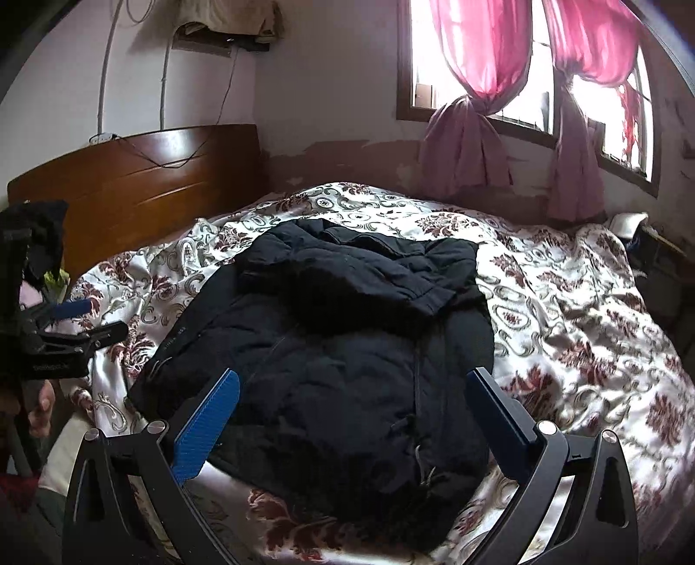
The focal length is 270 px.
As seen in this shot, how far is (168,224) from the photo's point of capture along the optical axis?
103.3 cm

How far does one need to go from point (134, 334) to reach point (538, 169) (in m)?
1.854

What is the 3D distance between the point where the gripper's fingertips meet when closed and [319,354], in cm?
24.7

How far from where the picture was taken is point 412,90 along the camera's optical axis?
1.176m

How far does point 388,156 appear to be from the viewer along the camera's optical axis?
4.700ft

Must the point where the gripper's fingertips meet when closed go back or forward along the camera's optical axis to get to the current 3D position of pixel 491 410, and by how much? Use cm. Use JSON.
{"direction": "back", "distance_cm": 4.4}

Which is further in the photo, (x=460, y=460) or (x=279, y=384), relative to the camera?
(x=279, y=384)

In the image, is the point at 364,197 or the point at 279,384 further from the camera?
the point at 364,197

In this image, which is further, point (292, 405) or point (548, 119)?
point (548, 119)

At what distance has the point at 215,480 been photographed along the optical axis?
21.2 cm

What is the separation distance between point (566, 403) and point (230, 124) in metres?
1.931

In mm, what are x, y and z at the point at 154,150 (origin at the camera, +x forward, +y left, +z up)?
(864, 912, 668)

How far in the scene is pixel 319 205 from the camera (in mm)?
1152

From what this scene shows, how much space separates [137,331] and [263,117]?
1747 mm

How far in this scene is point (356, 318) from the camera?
16.49 inches

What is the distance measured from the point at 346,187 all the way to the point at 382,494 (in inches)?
49.69

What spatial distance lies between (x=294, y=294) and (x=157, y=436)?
1.352ft

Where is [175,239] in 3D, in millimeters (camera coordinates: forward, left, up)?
(1040, 818, 255)

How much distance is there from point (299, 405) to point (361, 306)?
0.189m

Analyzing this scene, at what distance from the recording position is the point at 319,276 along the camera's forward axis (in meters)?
0.461

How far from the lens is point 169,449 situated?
0.059 metres

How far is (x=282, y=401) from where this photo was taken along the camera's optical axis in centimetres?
29.4

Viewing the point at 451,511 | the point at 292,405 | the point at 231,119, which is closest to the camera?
the point at 451,511

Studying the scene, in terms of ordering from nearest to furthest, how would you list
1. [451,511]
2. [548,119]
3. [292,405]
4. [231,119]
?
[451,511]
[292,405]
[548,119]
[231,119]

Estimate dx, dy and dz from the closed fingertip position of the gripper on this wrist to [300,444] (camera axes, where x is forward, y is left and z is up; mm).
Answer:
(113, 53, -119)

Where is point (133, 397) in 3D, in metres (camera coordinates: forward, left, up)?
(0.317, 0.368, -0.175)

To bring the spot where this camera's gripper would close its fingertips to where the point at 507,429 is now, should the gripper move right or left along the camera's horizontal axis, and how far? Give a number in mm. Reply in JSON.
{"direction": "right", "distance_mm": 53}
